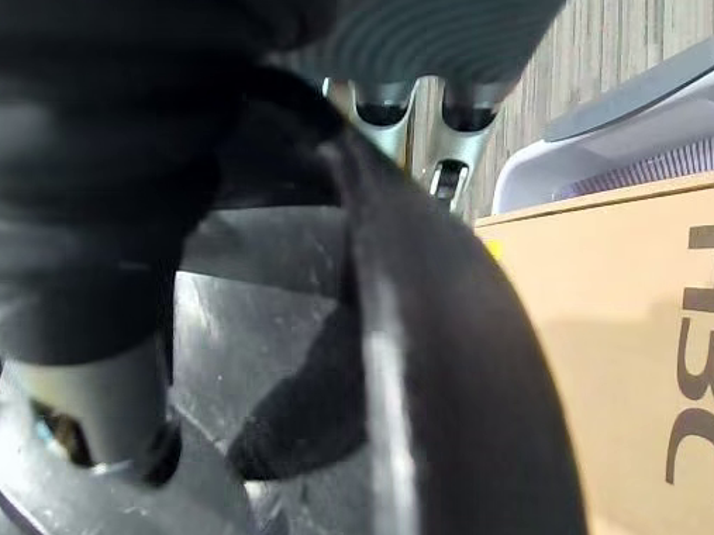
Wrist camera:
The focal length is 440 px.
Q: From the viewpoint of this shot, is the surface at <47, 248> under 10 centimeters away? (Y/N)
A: Y
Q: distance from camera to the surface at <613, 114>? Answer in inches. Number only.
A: 16
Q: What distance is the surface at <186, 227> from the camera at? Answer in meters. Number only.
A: 0.07
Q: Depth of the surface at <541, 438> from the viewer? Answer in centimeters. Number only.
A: 6
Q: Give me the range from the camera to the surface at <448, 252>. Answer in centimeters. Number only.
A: 7
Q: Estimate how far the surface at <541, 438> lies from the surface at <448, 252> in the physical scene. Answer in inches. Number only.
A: 1
